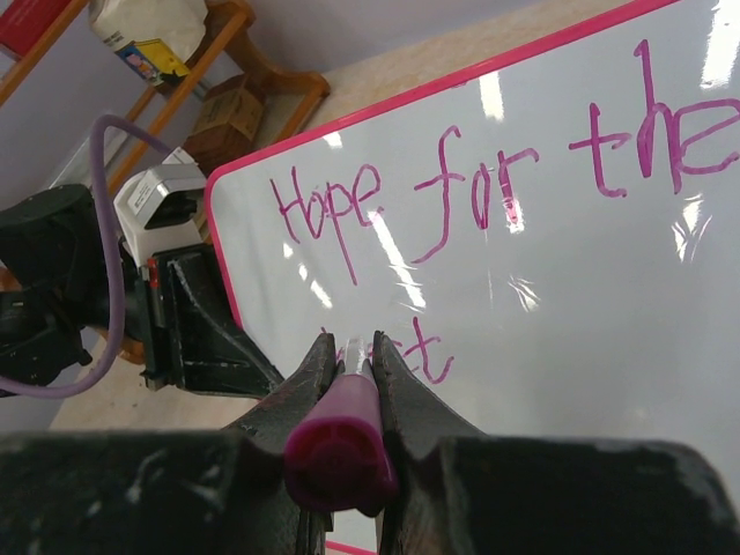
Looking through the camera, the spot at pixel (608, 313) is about 196mm away.
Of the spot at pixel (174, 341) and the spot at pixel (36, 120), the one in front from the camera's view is the spot at pixel (174, 341).
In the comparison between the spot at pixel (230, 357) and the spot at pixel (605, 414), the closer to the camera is the spot at pixel (605, 414).
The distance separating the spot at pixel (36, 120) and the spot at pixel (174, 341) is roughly 613mm.
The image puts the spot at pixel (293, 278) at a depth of 288mm.
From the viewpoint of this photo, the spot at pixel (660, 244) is 181mm away.
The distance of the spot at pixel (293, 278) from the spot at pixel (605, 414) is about 188mm.
